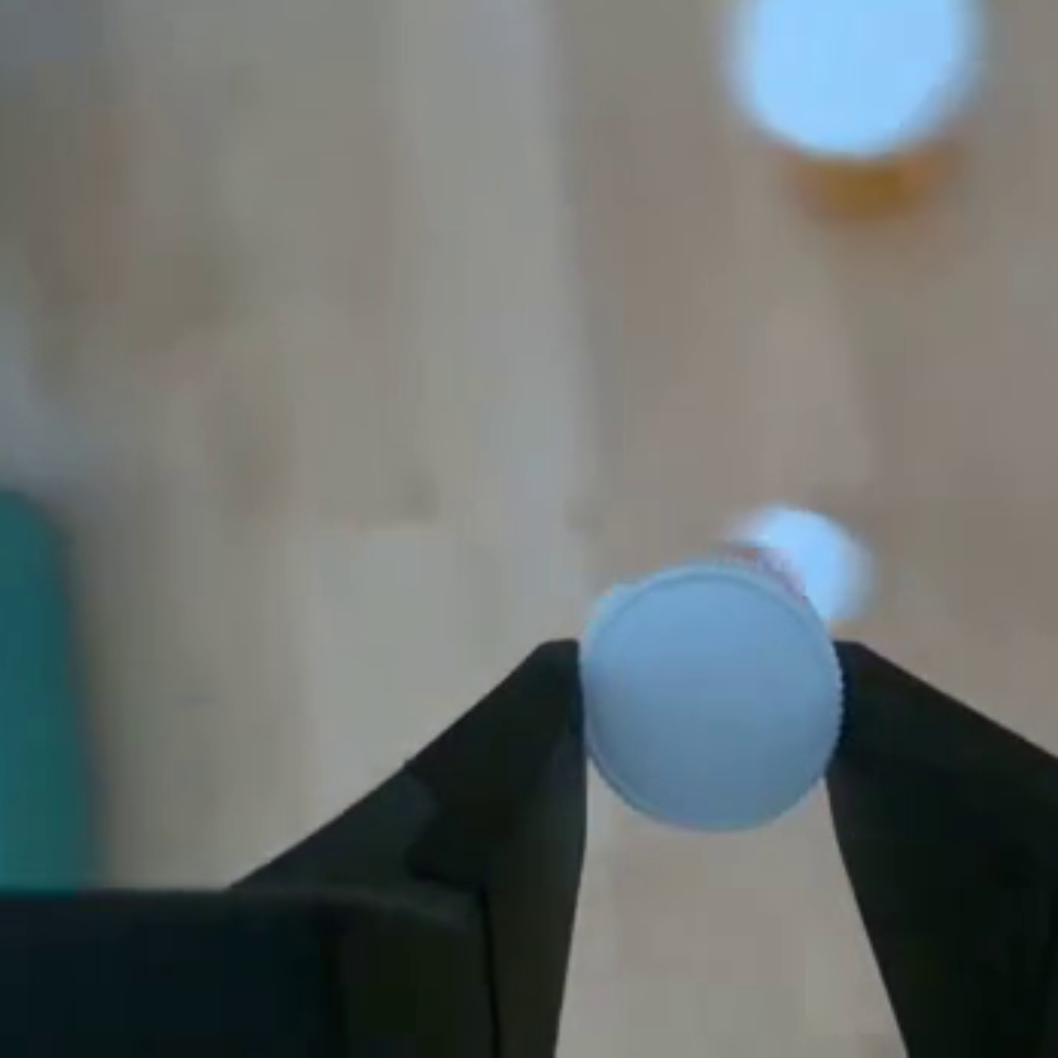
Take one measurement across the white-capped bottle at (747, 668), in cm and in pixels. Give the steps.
Actual span ≈ 2.6 cm
Edge pixels: (585, 640), (840, 685)
Apparent span = √((840 - 585)² + (685 - 640)²) = 259 px
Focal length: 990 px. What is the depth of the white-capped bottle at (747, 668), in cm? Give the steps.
Depth = focal length · actual span / apparent span = 990 · 2.6 / 259 = 9.9 cm
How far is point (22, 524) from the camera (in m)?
0.306
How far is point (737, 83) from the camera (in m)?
0.260
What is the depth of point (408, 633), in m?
0.290
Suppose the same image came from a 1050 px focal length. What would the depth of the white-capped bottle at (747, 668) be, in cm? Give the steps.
Depth = focal length · actual span / apparent span = 1050 · 2.6 / 259 = 10.5 cm
